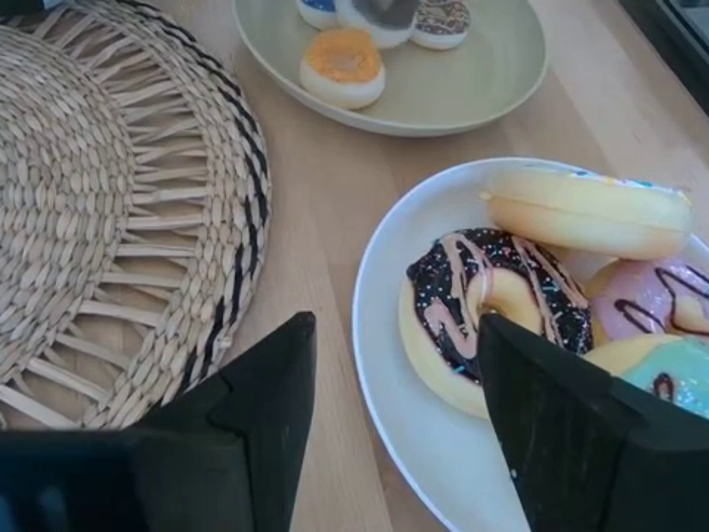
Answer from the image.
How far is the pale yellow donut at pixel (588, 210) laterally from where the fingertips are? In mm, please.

It's 83 millimetres right.

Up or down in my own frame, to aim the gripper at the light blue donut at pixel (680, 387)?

You'd move down.

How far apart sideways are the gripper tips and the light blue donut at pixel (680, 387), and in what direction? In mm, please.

99 millimetres right, approximately.

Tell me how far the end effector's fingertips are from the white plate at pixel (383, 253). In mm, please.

110 millimetres in a straight line.

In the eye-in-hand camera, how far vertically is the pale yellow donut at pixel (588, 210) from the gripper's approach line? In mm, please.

Around 10 millimetres up, I think.

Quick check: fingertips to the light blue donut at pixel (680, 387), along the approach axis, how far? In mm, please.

Looks like 36 millimetres.

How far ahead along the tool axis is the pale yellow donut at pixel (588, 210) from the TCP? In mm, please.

About 84 millimetres along the axis.

